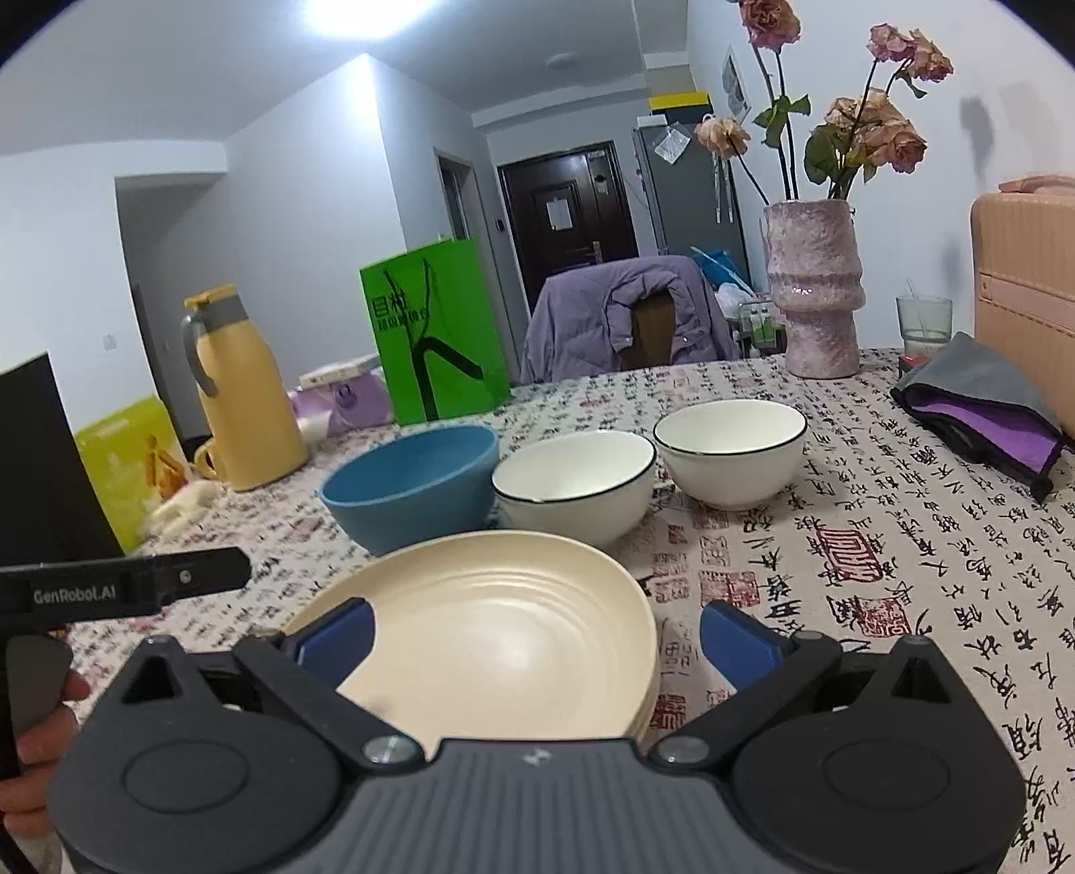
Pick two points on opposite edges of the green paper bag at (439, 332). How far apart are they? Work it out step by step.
Physical size ≈ 19.2 cm
Opposite edges: (377, 348), (493, 319)
Apparent size = √((493 - 377)² + (348 - 319)²) = 120 px
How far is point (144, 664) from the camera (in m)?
0.062
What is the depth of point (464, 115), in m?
3.794
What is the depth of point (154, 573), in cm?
15.3
